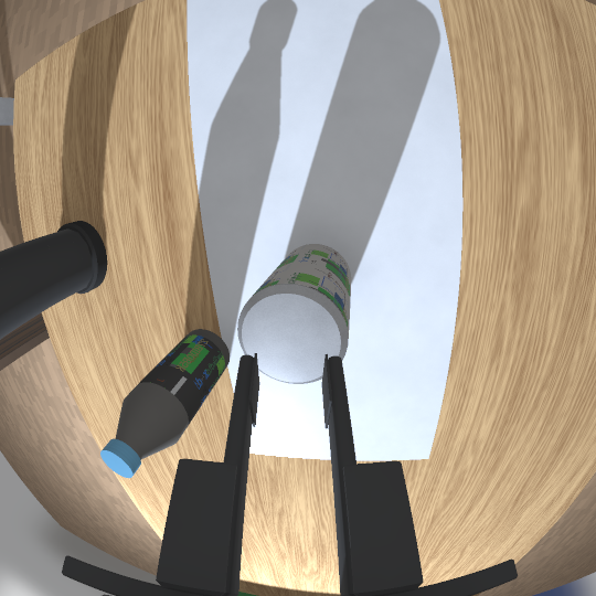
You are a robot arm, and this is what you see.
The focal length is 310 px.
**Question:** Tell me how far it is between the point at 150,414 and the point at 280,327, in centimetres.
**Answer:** 13

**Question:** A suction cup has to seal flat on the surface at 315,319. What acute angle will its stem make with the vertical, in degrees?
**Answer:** 0

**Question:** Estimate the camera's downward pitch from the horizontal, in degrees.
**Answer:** 67

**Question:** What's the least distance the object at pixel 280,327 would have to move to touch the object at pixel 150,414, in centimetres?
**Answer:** 9

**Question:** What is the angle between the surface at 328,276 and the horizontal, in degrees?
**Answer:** 90

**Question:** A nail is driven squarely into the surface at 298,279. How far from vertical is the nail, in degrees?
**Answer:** 89

